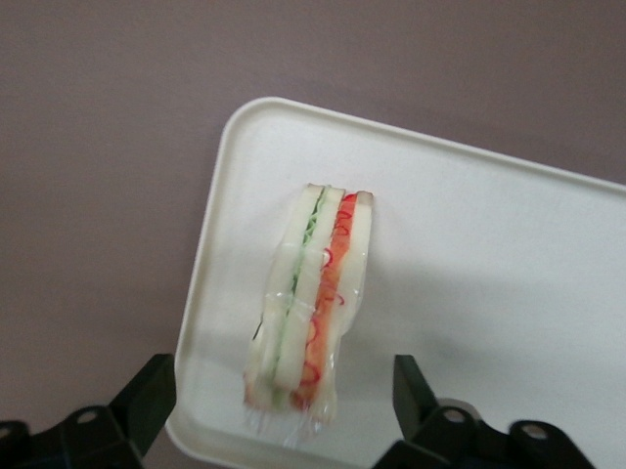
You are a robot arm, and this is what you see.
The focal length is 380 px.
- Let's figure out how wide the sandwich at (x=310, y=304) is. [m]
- 0.050 m
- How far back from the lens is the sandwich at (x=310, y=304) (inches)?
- 7.6 in
